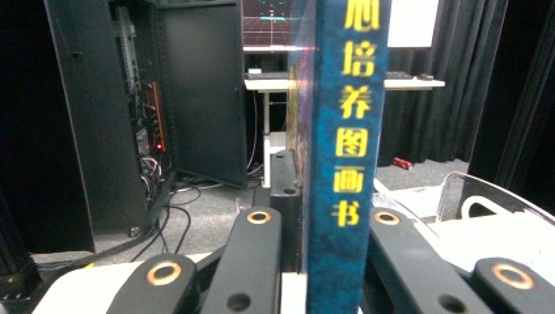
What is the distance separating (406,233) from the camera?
70 mm

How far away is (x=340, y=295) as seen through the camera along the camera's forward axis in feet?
0.205

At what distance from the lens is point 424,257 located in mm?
61

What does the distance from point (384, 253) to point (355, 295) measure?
11 mm

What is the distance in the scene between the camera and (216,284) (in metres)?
0.054

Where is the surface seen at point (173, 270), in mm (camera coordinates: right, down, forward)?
(-22, 24, 59)

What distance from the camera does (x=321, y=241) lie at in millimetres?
59

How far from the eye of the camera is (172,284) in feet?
0.182

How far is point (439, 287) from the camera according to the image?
0.174ft

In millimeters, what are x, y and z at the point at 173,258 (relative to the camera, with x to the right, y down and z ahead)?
(-23, 22, 62)

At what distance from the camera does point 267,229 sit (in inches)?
2.82

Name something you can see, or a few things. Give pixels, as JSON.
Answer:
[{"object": "black cabinet", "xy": [196, 92]}]
